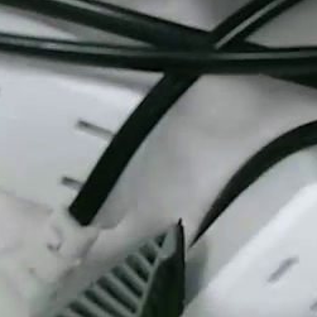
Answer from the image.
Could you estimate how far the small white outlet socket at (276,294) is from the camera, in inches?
Looks like 4.8 in.
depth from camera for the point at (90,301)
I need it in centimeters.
Somewhere near 10.4 cm.
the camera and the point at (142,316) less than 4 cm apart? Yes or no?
no
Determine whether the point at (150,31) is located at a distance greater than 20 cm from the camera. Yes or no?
no
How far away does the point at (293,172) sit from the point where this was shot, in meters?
The camera is 0.117 m from the point at (293,172).
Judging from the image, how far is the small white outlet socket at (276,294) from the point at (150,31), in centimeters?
I'd say 6.0 cm.
